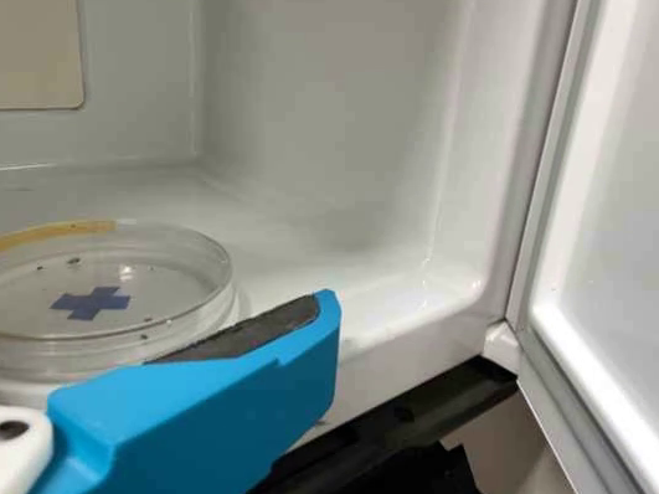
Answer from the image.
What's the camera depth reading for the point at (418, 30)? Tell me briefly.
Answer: About 0.282 m.
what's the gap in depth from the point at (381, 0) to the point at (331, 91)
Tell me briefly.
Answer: 0.045 m, approximately.
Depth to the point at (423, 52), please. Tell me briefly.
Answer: 0.282 m or so.
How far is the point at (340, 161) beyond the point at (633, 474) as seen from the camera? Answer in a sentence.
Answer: It's 0.176 m deeper.
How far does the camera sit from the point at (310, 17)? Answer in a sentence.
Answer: Its depth is about 0.354 m.
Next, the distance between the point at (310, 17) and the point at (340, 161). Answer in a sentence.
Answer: They're about 0.095 m apart.
